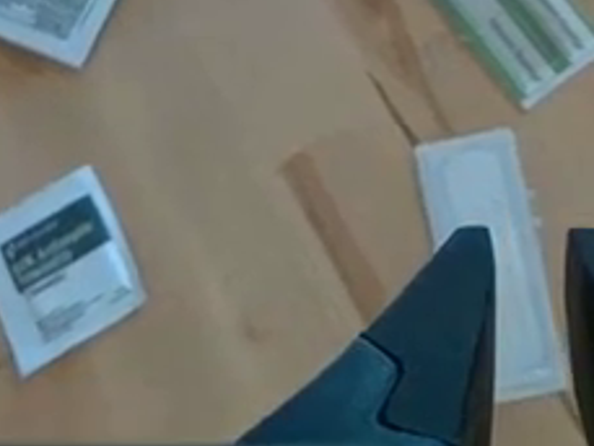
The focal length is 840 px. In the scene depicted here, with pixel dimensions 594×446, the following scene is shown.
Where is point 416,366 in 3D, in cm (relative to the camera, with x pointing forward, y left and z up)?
(7.0, -1.0, -1.2)

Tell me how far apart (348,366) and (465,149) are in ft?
0.745

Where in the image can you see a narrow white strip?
[496,224]

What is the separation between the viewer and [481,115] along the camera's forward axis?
29.0cm

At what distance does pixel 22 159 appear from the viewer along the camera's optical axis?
13.03 inches

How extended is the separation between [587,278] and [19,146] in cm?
27.8

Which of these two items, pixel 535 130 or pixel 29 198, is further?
pixel 29 198

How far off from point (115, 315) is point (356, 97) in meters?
0.111

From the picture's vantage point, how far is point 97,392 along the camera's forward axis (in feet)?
1.010

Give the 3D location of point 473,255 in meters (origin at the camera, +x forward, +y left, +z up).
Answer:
(0.095, -0.020, -0.004)

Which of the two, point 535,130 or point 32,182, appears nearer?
point 535,130

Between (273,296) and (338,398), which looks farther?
(273,296)

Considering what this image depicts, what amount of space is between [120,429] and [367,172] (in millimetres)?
117

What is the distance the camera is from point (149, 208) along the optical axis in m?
0.315

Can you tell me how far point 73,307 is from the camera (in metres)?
0.314

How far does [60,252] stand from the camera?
0.319 m

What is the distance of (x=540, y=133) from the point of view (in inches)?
11.15

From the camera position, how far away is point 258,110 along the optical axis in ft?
1.023
